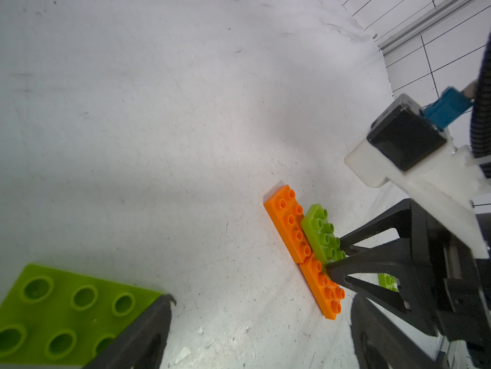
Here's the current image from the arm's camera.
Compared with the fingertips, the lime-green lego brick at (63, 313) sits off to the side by 77 millimeters left.
